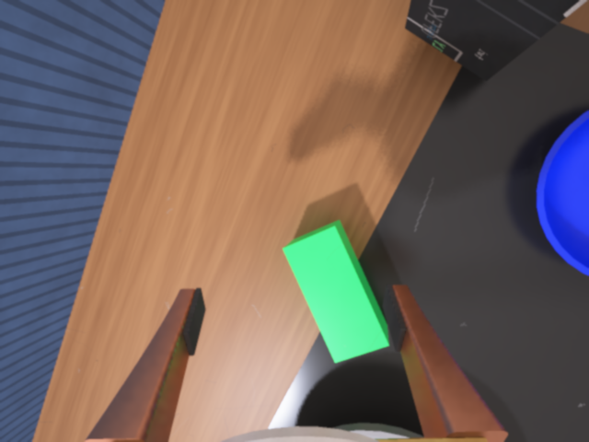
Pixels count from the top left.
Does the block located at 337,292 sit beyond the 27 cm mark from the camera? No
How do point 113,239 and point 429,148 compare, which is closer to the camera? Point 429,148
Taking depth into account, what's the distance between point 429,148 and the block located at 337,292? A rough figure will do. 9 cm
Depth ordering question: point 156,94 in front of point 490,235 relative to the camera? No
